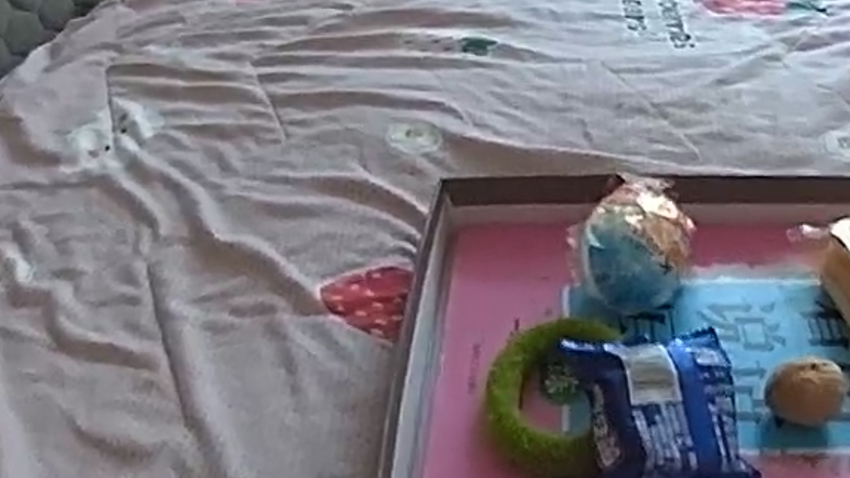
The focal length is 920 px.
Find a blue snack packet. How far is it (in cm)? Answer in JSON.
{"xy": [662, 401], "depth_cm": 34.6}
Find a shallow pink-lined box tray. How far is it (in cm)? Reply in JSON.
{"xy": [761, 321], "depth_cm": 43.7}
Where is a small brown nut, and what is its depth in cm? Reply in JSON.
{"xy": [810, 388], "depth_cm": 36.5}
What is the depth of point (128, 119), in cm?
60.9
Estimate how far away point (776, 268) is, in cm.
47.0
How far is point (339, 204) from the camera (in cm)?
51.9
